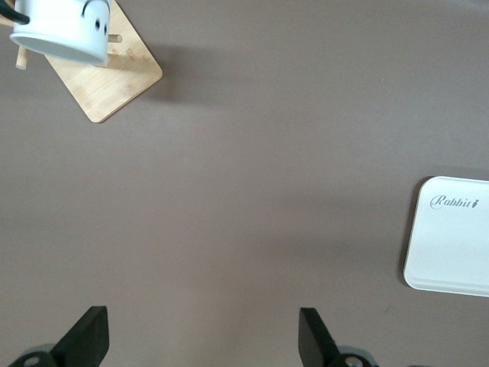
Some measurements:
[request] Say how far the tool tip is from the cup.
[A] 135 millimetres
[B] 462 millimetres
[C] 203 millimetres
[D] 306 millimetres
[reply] [D]
